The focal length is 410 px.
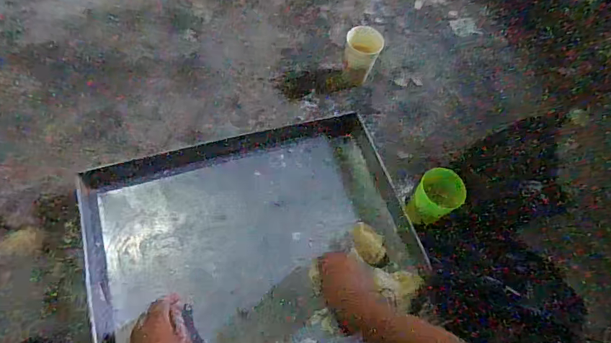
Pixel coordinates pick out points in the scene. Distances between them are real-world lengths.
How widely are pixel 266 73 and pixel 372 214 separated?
39.3 centimetres

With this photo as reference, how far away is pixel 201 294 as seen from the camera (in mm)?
657

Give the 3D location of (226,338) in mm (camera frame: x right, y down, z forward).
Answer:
(-121, 257, 629)

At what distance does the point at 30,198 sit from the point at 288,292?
0.459 meters

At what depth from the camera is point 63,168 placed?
73.5 centimetres

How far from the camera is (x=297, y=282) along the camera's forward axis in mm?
691

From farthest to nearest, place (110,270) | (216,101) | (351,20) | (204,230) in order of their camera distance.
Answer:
(351,20) > (216,101) > (204,230) > (110,270)

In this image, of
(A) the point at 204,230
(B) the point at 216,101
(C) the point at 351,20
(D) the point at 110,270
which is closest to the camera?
(D) the point at 110,270

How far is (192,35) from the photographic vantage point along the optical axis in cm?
91.2

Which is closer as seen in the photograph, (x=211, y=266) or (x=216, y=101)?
(x=211, y=266)

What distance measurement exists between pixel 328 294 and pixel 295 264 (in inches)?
2.94

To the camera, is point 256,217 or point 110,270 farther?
point 256,217

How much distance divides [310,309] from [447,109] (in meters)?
0.482

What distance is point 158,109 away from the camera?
0.834 meters

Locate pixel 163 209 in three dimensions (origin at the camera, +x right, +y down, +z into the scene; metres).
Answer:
(-0.245, 0.065, 0.708)

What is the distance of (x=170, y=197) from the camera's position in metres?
0.721

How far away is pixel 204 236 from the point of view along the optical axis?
0.701 meters

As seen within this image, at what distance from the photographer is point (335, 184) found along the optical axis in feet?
2.526

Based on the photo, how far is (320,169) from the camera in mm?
784

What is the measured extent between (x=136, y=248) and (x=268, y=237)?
0.217m

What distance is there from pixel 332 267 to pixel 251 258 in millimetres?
141

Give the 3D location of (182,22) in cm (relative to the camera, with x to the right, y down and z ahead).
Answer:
(-27.8, -33.6, 92.4)

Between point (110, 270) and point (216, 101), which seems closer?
point (110, 270)
